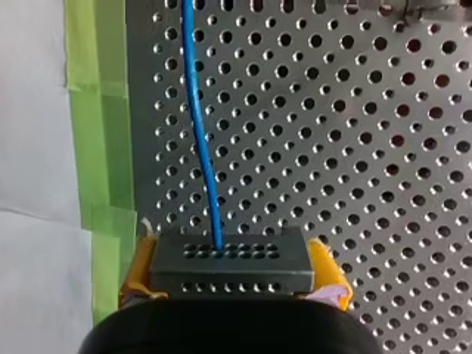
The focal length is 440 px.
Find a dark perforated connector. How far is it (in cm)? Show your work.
Location: (230, 258)
Edge pixels: (151, 262), (310, 262)
Apparent size = 310 - 151 = 159 px
Actual size ~ 4.0 cm
Distance = focal length * actual size / apparent size = 440 * 4.0 / 159 = 11.1 cm
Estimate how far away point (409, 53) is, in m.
0.28
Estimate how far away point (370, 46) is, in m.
0.28
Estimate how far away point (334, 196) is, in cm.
32.0
